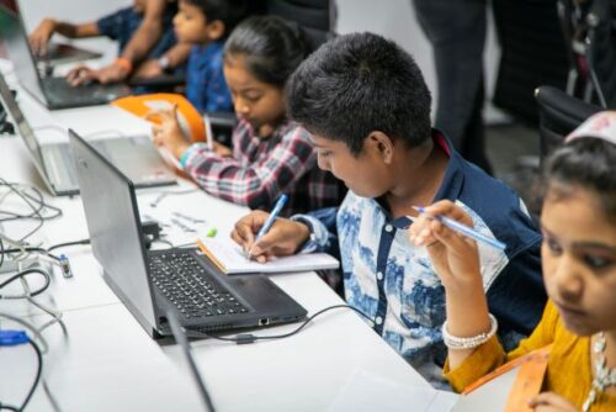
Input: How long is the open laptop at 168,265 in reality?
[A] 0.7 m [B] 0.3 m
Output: [B] 0.3 m
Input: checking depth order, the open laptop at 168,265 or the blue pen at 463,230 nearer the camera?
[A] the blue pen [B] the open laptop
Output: [A] the blue pen
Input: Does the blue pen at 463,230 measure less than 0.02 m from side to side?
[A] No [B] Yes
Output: [B] Yes
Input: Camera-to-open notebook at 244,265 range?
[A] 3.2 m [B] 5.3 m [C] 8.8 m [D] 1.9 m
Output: [D] 1.9 m
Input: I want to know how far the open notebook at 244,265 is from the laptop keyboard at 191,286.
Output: 0.1 m
